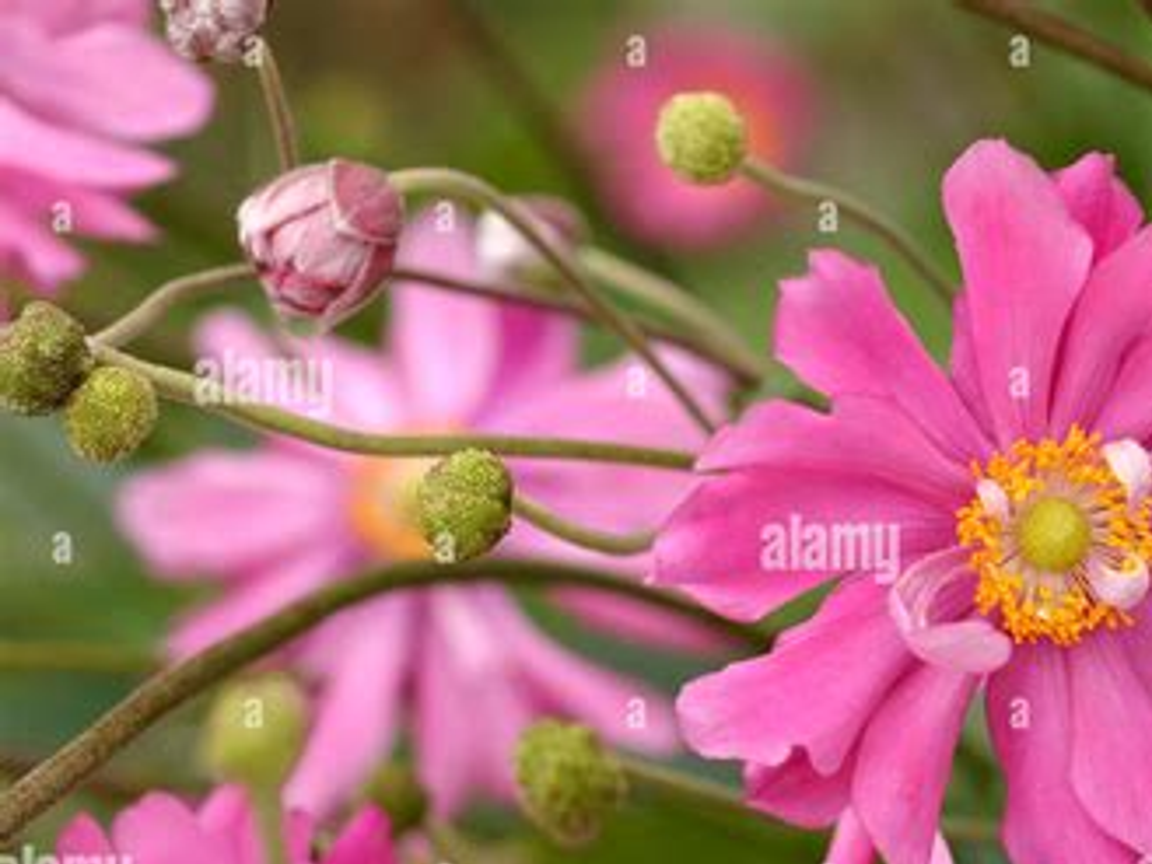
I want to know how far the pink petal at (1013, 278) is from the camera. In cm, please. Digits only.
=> 38.5
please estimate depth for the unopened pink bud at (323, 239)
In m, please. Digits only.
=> 0.384
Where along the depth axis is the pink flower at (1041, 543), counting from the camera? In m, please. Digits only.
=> 0.394
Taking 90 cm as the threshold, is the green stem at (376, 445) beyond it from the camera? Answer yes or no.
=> no
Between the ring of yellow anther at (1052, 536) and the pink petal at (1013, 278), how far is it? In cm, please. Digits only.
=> 2.5
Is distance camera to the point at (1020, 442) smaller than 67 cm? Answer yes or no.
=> yes
